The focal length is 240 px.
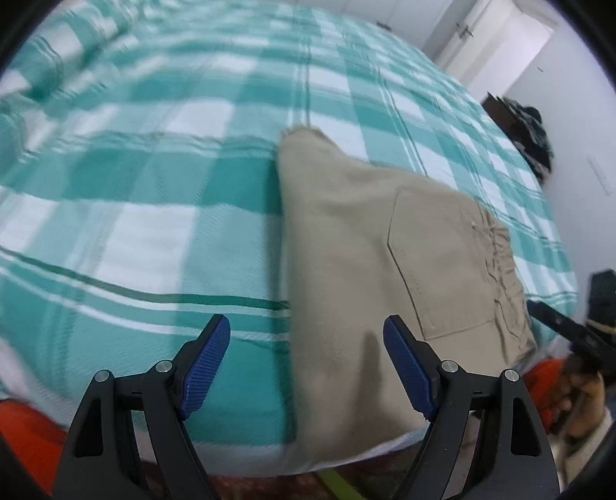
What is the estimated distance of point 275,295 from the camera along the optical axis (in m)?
0.162

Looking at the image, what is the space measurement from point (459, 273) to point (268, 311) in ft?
0.528

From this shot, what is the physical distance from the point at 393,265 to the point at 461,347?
89mm

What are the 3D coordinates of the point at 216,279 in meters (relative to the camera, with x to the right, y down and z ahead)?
(-0.061, 0.017, 0.156)

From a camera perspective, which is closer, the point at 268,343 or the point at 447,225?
the point at 268,343

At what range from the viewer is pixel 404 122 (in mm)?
342

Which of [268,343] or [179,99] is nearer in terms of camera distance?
[268,343]

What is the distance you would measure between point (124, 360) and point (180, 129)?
238mm

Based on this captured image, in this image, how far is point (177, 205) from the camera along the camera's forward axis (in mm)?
175

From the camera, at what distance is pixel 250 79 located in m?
0.283

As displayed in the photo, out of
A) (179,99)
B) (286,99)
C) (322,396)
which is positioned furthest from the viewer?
(286,99)

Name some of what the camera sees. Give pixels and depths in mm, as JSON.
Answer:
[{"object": "folded pants", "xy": [347, 246], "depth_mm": 153}, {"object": "bed", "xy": [154, 231], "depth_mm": 159}]

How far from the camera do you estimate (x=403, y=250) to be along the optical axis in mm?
166

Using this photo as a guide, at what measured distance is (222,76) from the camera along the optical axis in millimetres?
272

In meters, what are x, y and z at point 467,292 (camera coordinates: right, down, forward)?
(0.142, 0.033, 0.170)

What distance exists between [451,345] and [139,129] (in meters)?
0.377

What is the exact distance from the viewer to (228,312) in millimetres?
146

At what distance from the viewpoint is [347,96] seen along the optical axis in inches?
12.85
